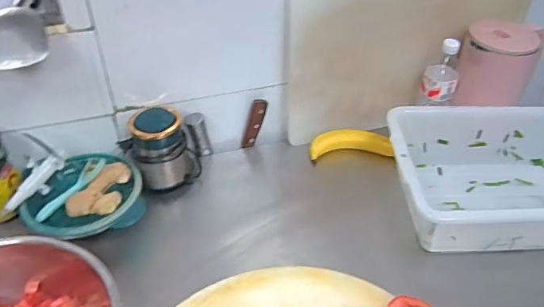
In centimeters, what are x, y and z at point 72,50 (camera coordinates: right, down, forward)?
(-31.5, -16.5, 79.4)

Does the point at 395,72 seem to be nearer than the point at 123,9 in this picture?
No

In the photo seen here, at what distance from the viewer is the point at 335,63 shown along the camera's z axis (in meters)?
0.948

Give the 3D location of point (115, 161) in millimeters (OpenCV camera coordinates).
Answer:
(-275, 12, 888)

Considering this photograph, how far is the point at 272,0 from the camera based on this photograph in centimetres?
83.8

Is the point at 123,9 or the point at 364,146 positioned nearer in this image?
the point at 123,9

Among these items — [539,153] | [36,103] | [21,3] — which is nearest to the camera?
[21,3]

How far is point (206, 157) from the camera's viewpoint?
1004mm

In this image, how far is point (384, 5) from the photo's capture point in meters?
0.915

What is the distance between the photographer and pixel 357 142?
3.170 feet

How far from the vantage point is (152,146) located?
2.842 ft

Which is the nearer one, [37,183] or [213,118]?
[37,183]

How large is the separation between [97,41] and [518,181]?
2.648 feet

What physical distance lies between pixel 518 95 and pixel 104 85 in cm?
78.7

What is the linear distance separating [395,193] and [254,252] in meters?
0.291

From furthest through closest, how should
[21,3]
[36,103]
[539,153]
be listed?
[539,153]
[36,103]
[21,3]

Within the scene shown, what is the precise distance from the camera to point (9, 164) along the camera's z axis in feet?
2.785

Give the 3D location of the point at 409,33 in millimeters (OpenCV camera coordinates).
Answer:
(280, -243, 954)

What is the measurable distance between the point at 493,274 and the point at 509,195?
18.0cm

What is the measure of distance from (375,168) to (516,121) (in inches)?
11.38

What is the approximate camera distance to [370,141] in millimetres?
962

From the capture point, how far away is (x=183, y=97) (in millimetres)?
910

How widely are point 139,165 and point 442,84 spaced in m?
0.598
